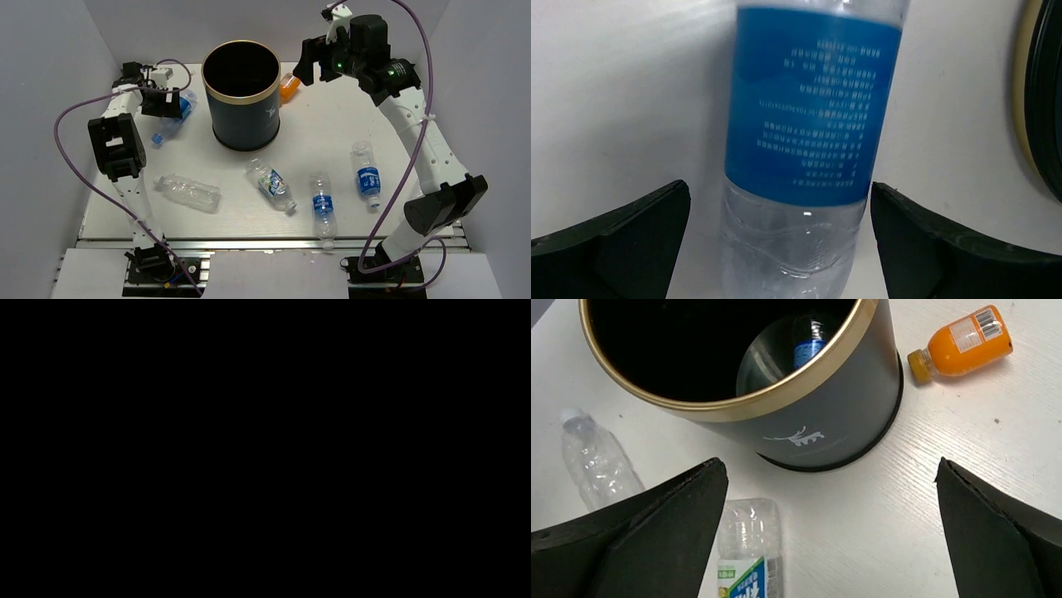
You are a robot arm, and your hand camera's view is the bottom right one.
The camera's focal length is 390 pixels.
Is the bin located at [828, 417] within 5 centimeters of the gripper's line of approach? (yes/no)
No.

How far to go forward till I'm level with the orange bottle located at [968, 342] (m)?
Roughly 0.277 meters.

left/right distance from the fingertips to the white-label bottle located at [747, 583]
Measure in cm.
Left: 10.3 centimeters.

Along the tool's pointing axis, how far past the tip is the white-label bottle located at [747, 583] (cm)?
Roughly 5.2 centimeters.

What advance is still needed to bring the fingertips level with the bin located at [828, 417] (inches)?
Roughly 5.1 inches.

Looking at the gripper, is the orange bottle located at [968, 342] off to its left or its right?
Right.

